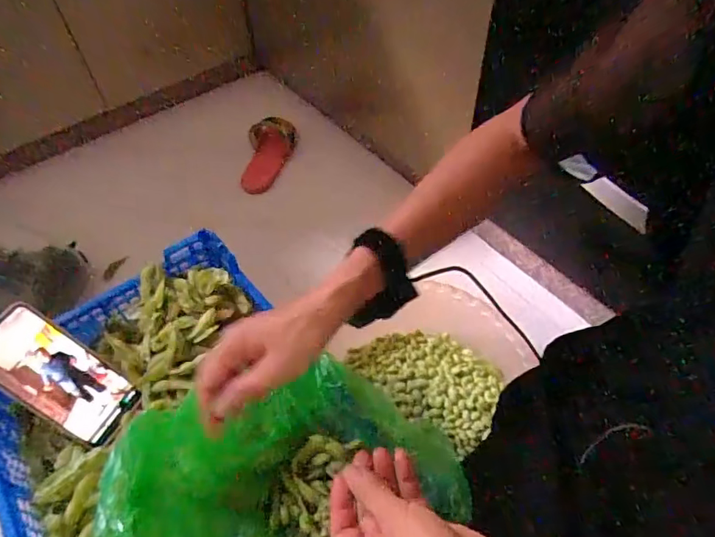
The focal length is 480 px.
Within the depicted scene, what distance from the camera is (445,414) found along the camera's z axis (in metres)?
0.650

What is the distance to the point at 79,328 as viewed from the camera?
526mm

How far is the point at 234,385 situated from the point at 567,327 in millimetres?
589

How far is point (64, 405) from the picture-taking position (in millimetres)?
484

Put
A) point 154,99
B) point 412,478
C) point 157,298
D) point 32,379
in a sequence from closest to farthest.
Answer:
point 412,478 → point 32,379 → point 157,298 → point 154,99

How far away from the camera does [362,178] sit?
113.2cm

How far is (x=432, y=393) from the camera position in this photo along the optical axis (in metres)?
0.670

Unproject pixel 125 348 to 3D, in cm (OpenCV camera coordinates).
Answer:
(-25.4, 8.8, 51.3)

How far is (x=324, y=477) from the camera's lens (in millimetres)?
463

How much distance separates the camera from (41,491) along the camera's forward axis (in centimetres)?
43.0

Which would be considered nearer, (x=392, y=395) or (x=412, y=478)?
(x=412, y=478)

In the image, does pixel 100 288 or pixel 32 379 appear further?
pixel 100 288

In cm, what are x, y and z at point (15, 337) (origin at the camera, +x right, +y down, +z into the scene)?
(-34.8, 7.1, 46.9)

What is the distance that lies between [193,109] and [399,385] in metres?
0.663

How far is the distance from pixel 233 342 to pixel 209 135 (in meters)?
0.749

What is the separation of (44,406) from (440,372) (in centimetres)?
49.9

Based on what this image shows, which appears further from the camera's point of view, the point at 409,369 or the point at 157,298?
the point at 409,369

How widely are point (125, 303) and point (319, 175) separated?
2.077 feet

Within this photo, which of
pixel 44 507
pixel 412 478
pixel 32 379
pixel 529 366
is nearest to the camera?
pixel 412 478

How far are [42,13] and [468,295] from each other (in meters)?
0.739

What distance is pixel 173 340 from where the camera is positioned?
1.626ft

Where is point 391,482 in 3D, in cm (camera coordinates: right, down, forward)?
(2.4, 15.4, 35.2)

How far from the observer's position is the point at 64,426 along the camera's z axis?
48.2 cm
